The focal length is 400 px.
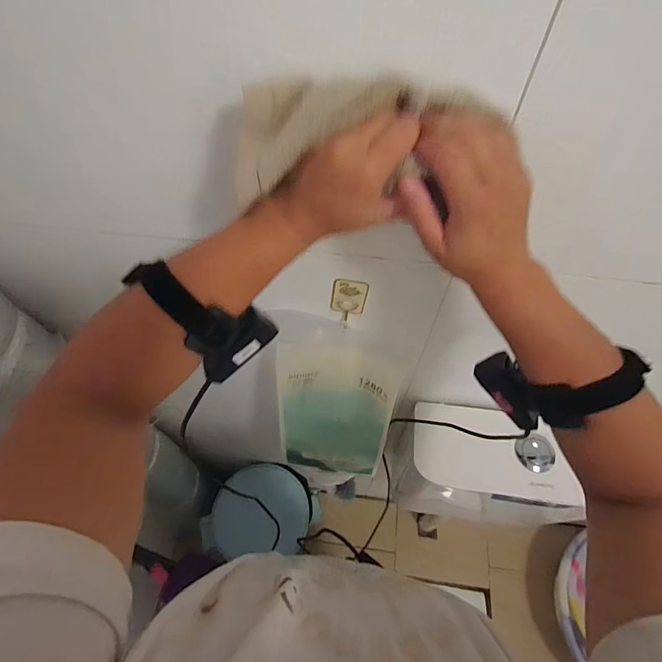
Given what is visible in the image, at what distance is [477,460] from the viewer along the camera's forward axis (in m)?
0.58

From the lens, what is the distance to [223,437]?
100.6 cm

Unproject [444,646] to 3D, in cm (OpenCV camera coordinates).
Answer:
(7.3, 20.4, 25.9)

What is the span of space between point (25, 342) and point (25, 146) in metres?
0.20

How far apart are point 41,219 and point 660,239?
888 millimetres

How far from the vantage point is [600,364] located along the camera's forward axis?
287 mm

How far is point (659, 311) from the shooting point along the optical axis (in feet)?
2.25

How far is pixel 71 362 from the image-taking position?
0.840 feet

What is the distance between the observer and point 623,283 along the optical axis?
734 millimetres

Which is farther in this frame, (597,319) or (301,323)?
(597,319)

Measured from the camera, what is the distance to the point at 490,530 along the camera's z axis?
46.59 inches

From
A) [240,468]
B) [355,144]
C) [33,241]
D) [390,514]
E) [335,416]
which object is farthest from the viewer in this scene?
[390,514]

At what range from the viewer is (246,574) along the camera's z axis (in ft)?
1.07

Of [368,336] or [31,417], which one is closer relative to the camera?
[31,417]

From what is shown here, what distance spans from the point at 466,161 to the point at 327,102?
0.09m

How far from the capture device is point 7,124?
369mm

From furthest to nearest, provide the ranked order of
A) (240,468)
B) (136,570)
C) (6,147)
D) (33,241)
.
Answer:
(240,468) → (136,570) → (33,241) → (6,147)

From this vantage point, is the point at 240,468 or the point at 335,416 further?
the point at 240,468

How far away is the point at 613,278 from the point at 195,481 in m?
1.00

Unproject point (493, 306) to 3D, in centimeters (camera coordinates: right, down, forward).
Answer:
(11.9, -1.8, 29.3)

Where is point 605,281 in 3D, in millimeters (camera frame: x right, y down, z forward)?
(522, -95, 760)

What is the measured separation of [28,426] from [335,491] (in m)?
0.91

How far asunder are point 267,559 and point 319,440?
11.26 inches
